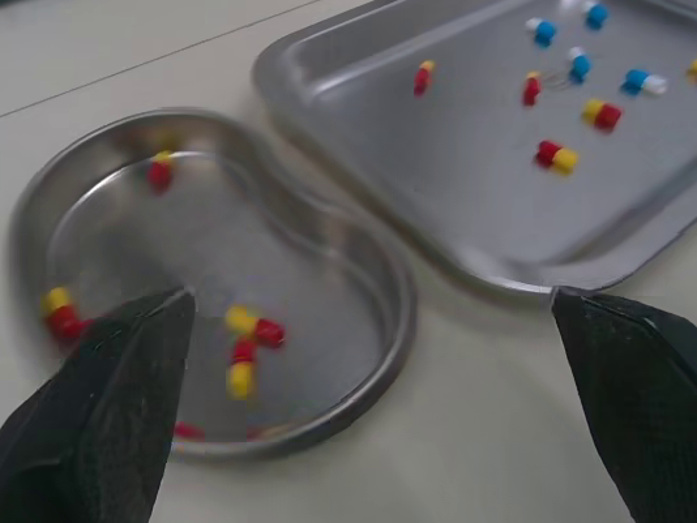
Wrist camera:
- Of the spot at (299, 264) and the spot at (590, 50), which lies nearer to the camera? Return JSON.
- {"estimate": "spot at (299, 264)"}
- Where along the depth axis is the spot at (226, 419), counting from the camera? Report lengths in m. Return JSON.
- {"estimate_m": 0.164}
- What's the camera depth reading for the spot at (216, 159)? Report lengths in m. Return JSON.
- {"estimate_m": 0.233}
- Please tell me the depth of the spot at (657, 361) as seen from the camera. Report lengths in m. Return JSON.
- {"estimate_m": 0.073}
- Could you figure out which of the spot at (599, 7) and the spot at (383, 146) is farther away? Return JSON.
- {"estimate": "spot at (599, 7)"}
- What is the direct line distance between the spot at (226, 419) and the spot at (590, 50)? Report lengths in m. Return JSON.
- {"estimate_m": 0.296}
